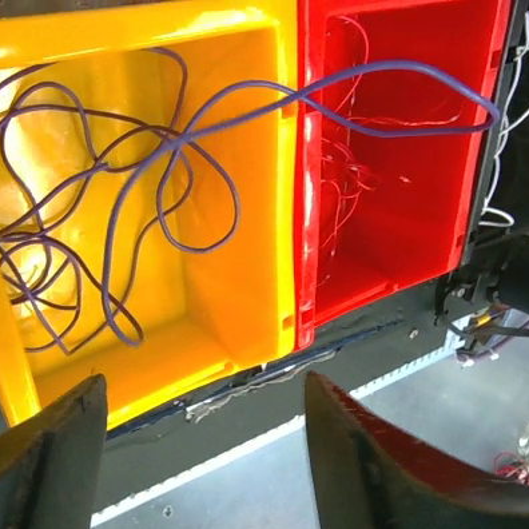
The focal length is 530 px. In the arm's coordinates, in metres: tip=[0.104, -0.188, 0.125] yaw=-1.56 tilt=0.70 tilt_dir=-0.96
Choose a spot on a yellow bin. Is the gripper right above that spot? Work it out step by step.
Yellow bin: pixel (213, 313)
Spot straight below the gripper: (56, 264)
Gap right in the picture ≈ 0.068 m
Gap up in the picture ≈ -0.034 m
Picture right, in the arm's axes = (cos(yaw), sin(yaw)) = (cos(-1.56), sin(-1.56)) = (0.011, -1.000)
Picture up, in the arm's axes = (-sin(yaw), cos(yaw)) = (1.000, 0.011)
Move = gap right × picture right + gap up × picture up = 0.068 × (0.011, -1.000) + (-0.034) × (1.000, 0.011) = (-0.033, -0.068) m
Target = tip + move = (0.104, -0.188) + (-0.033, -0.068) = (0.071, -0.256) m
Length of the move = √((-0.033)² + (-0.068)²) = 0.076 m
Lined up (within 0.02 m)? 0.076 ≥ 0.02, so no
